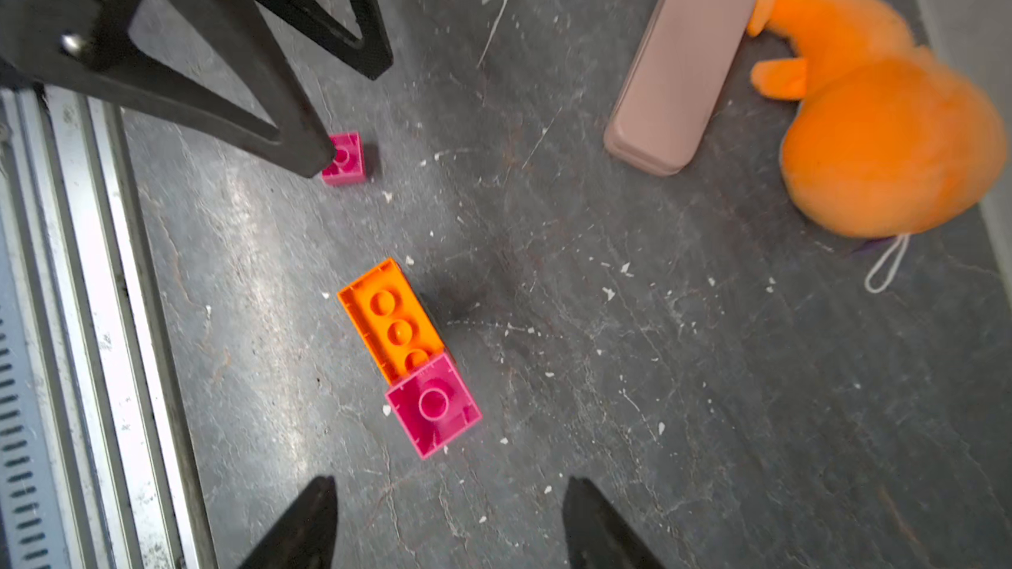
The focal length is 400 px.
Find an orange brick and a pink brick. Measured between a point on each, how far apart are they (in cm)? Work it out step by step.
Orange brick: at (380, 303), depth ≈ 19.5 cm
Pink brick: at (432, 402), depth ≈ 17.6 cm
Difference in the image plane ≈ 4.7 cm
Depth difference = 19.5 − 17.6 = 1.9 cm
Total distance = √(difference in the image plane² + depth difference²) = √(4.7² + 1.9²) = 5.1 cm
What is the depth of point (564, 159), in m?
0.33
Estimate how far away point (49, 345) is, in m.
0.30
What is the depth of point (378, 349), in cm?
19.1
